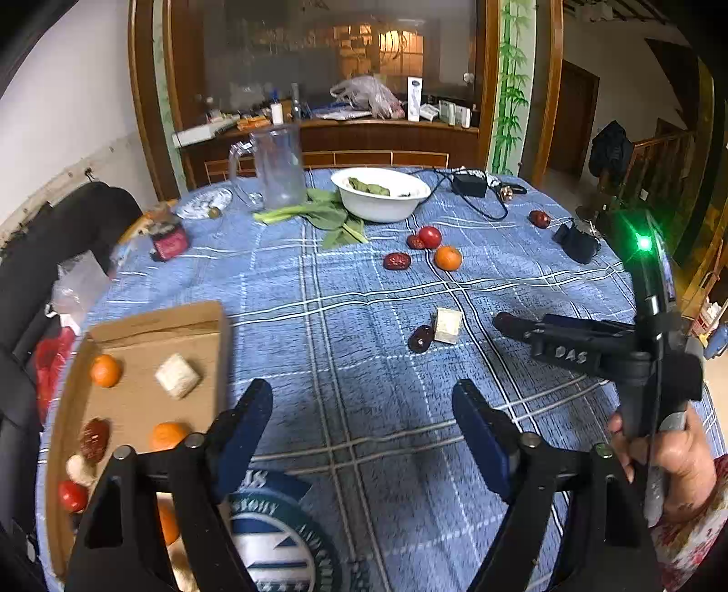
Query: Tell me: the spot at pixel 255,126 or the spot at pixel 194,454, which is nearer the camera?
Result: spot at pixel 194,454
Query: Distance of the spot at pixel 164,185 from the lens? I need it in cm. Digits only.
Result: 107.4
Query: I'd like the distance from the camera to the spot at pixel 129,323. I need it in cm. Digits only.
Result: 22.2
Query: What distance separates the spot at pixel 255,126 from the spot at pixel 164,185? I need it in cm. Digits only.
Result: 68.9
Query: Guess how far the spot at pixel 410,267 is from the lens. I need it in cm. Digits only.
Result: 33.3
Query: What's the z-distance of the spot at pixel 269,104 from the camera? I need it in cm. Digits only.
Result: 90.3
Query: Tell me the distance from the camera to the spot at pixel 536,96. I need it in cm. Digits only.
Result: 68.3
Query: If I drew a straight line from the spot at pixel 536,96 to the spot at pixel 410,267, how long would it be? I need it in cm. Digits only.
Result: 103.2
